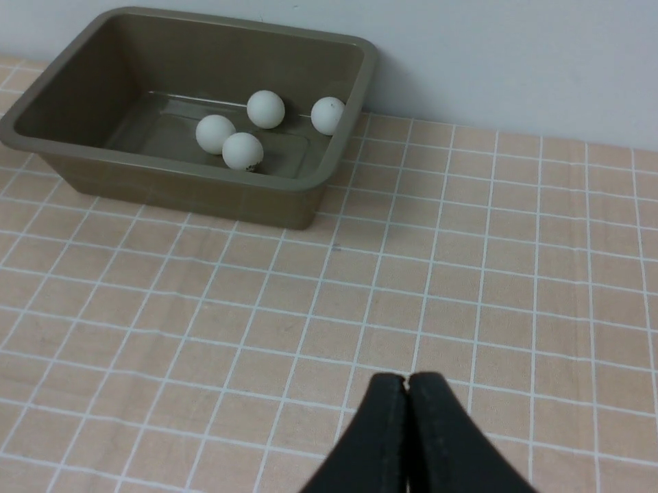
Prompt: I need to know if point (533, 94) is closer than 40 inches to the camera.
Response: yep

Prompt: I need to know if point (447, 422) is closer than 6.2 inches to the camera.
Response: yep

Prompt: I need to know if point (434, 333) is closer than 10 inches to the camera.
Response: nope

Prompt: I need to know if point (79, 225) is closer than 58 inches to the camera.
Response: yep

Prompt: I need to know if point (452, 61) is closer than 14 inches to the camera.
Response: nope

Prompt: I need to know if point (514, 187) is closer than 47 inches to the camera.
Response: yep

